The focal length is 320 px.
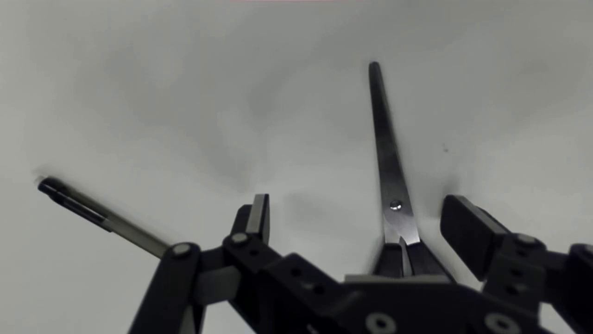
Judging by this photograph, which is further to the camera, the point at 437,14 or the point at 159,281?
the point at 437,14

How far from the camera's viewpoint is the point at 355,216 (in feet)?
0.552

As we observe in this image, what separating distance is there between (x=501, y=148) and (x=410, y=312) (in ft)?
0.337

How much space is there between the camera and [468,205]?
13.8 cm

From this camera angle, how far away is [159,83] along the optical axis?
15.3 centimetres

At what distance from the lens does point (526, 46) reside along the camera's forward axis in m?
0.126

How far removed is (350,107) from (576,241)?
131 mm

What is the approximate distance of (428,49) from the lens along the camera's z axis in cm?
13.1

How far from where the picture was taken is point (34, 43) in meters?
0.153

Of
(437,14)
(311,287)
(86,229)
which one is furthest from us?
(86,229)

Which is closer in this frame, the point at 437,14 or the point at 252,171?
the point at 437,14

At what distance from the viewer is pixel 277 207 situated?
173 mm

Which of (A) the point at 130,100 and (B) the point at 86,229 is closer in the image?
(A) the point at 130,100

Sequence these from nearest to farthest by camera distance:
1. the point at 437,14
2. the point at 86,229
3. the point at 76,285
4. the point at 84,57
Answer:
the point at 437,14, the point at 84,57, the point at 86,229, the point at 76,285

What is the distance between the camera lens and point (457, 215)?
142 mm

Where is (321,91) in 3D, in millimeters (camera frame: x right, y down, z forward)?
(14, -34, 144)

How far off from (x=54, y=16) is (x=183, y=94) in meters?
0.067

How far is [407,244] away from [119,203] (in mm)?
164

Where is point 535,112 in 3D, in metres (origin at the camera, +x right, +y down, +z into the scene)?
(0.104, -0.023, 0.135)

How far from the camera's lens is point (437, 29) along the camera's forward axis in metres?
0.128

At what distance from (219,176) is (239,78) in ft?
0.174

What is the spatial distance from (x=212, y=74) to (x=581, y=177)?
0.573 ft

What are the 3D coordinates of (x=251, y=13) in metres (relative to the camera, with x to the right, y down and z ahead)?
(-0.017, -0.065, 0.135)
